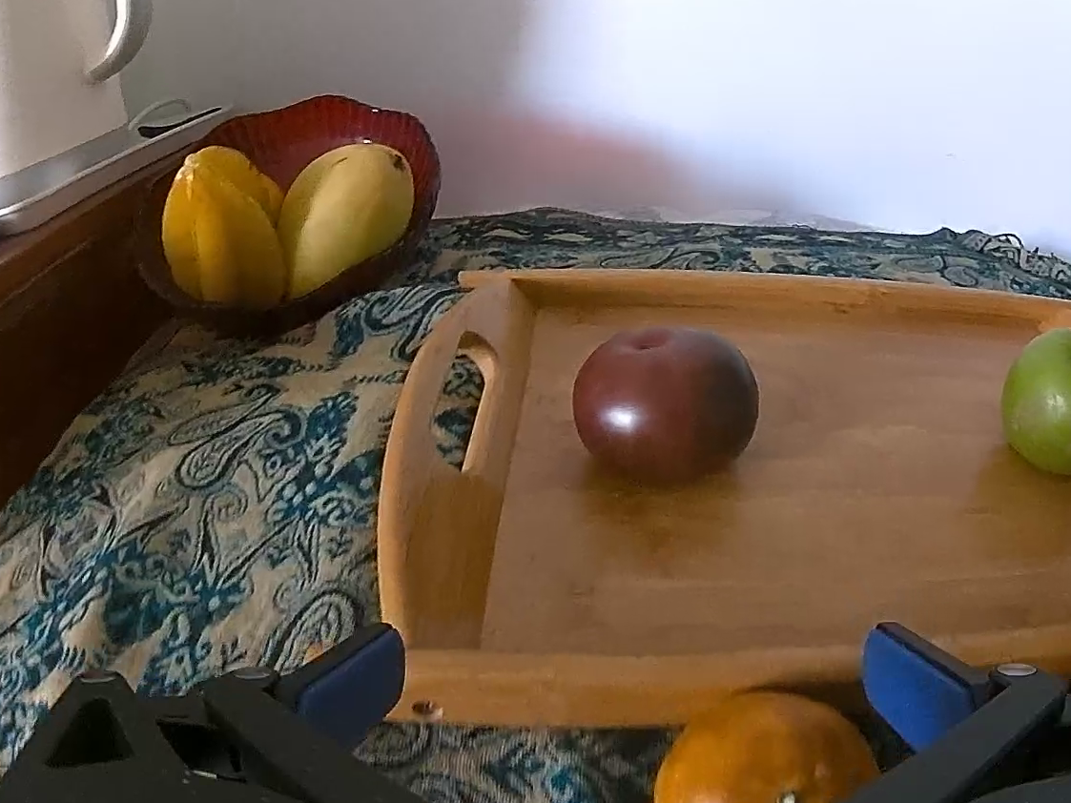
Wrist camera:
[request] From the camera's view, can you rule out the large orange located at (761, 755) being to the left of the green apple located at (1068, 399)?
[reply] no
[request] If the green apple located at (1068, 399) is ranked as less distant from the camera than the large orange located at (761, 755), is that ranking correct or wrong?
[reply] wrong
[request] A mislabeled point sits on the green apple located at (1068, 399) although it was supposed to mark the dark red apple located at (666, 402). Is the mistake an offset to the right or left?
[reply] right
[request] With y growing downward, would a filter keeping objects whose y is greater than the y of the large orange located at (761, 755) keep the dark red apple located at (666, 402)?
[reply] no
